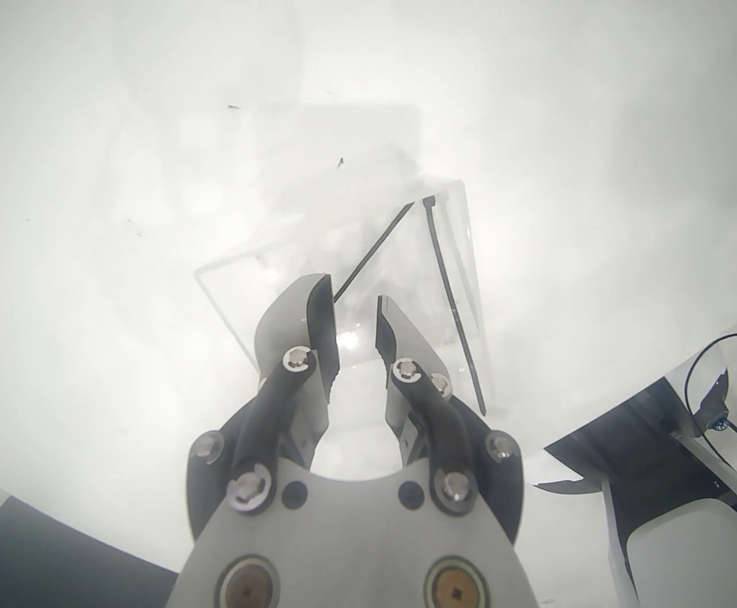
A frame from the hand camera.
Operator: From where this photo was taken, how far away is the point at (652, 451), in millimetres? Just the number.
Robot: 549
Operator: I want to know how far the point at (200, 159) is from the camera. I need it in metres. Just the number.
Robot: 0.120
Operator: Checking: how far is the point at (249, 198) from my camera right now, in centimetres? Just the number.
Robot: 12.7
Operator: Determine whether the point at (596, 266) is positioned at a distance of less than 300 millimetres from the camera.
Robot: Yes.
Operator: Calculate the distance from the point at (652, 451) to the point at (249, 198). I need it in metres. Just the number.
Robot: 0.898
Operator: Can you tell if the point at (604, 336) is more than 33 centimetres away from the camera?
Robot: No.
